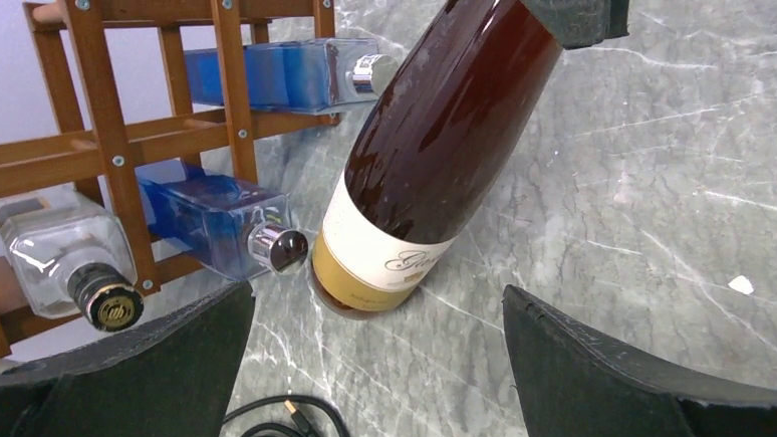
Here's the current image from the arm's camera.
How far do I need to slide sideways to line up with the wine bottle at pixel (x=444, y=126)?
3 centimeters to the right.
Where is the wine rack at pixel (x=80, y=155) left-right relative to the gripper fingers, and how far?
22 centimeters to the left.
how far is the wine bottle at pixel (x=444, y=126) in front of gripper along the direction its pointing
7 centimeters.
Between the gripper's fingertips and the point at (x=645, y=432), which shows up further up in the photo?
The gripper's fingertips.
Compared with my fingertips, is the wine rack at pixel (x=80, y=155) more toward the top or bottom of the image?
Top.
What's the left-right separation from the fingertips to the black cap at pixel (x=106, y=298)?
15 centimeters to the left.
